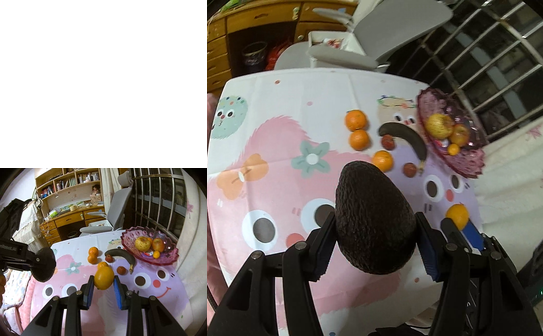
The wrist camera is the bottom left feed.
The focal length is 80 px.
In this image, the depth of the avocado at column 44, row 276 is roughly 10.6 cm.
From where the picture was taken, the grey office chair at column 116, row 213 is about 60.2 cm away.
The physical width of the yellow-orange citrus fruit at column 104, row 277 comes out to 2.9 cm.
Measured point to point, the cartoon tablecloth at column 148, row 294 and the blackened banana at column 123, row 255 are 18.6 cm apart.
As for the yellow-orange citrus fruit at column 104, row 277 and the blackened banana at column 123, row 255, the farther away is the blackened banana.
